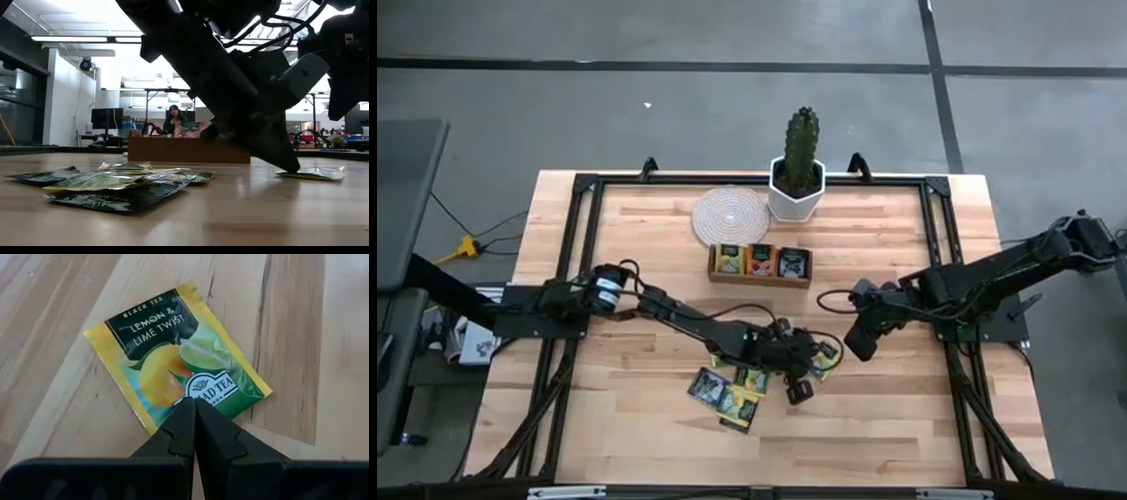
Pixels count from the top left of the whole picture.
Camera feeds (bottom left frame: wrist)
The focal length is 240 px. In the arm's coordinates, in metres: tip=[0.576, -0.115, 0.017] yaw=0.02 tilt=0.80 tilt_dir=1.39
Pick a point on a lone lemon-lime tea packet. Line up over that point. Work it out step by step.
Lone lemon-lime tea packet: pixel (177, 356)
Where the gripper would land: (197, 411)
Error right in the image: about -0.011 m
Error up in the image: about 0.024 m
Image right, in the arm's axes = (cos(yaw), sin(yaw)) = (cos(0.02), sin(0.02)) = (1.000, 0.020)
Image up, in the arm's axes = (-sin(yaw), cos(yaw)) = (-0.020, 1.000)
Move = error right * image right + error up * image up = -0.011 * (1.000, 0.020) + 0.024 * (-0.020, 1.000) = (-0.011, 0.024) m
Goal = tip + move = (0.576, -0.115) + (-0.011, 0.024) = (0.565, -0.091) m
Length of the move = sqrt((-0.011)^2 + 0.024^2) = 0.026 m
Lined up to begin with (within 0.02 m)? 0.026 >= 0.02, so no
